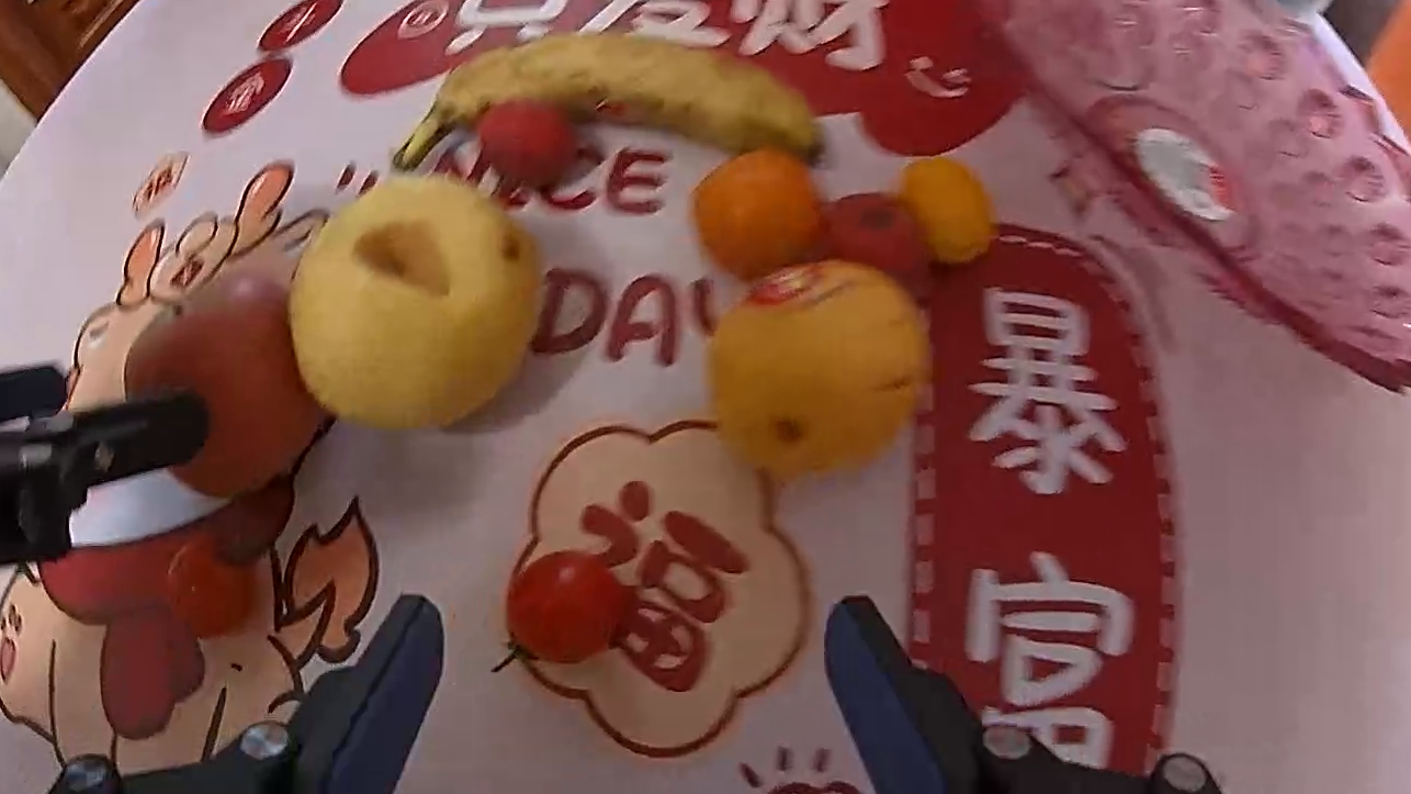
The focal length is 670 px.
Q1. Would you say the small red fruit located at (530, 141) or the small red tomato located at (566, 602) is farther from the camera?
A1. The small red fruit.

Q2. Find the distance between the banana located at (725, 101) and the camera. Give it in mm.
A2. 203 millimeters.

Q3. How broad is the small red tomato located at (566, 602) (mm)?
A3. 29 millimeters.

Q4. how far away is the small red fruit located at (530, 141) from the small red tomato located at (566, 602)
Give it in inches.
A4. 6 inches.

